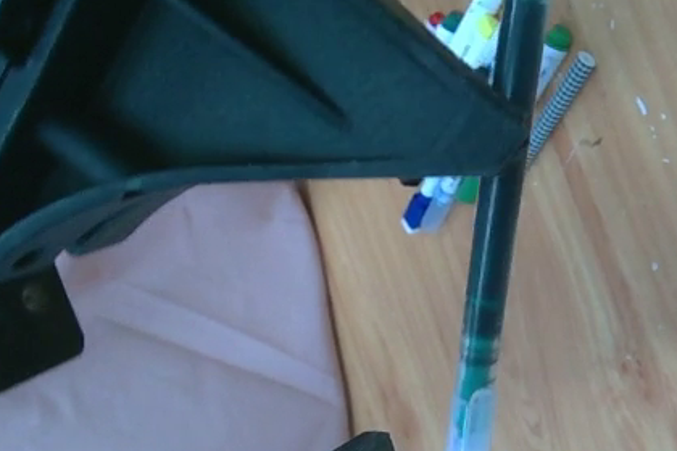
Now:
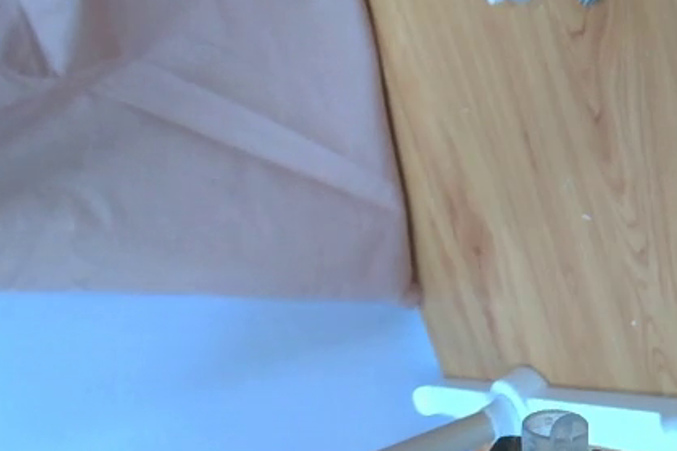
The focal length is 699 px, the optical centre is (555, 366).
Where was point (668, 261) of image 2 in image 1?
[556, 432]
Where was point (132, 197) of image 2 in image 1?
[96, 395]
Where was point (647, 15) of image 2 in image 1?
[523, 241]
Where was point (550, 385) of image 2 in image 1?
out of view
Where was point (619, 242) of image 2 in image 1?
[519, 418]
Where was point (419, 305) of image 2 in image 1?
out of view
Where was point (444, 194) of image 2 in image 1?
[378, 385]
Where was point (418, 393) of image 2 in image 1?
out of view
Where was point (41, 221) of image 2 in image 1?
[7, 418]
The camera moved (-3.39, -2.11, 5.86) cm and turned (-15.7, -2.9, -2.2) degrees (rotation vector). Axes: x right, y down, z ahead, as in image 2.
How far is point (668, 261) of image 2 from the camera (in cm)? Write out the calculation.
In image 1: (556, 432)
Lens distortion: small
Corrected for the turn = (556, 432) rotated by (15.7, 2.9, 2.2) degrees = (593, 240)
Parallax in x = 593 - 668 = -75 px
Pixels from centre = 593 - 555 = 38 px
Depth = (focal length × move right - pixels from centre × move ahead) / parallax = (699 × (-3.39) - 38 × 5.86) / (-75) = (-2369.61 - 222.68) / (-75) = -2592.29 / (-75) = 34.6 cm
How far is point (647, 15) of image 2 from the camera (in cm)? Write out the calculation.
In image 1: (523, 241)
Lens distortion: small
Corrected for the turn = (523, 241) rotated by (15.7, 2.9, 2.2) degrees = (566, 27)
Parallax in x = 566 - 647 = -81 px
Pixels from centre = 566 - 555 = 11 px
Depth = (focal length × move right - pixels from centre × move ahead) / parallax = (699 × (-3.39) - 11 × 5.86) / (-81) = (-2369.61 - 64.46) / (-81) = -2434.07 / (-81) = 30.1 cm
